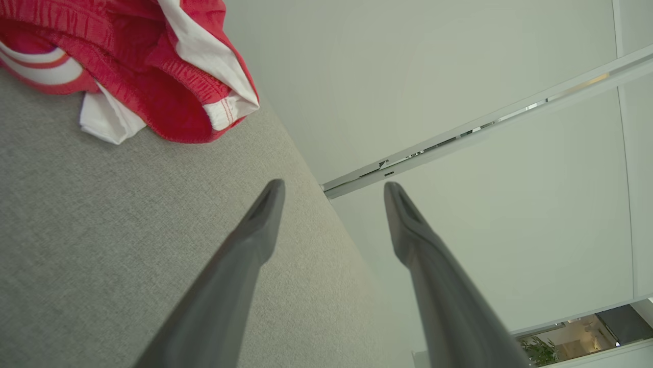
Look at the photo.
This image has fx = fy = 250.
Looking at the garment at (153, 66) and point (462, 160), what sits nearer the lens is the garment at (153, 66).
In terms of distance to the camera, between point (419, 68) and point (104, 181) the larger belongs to point (419, 68).
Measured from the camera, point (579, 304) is 1.06 m away.
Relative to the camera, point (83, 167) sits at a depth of 0.16 m.
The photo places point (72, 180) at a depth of 0.15 m.
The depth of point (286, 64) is 0.77 m.
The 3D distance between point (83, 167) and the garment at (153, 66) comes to 0.09 m.
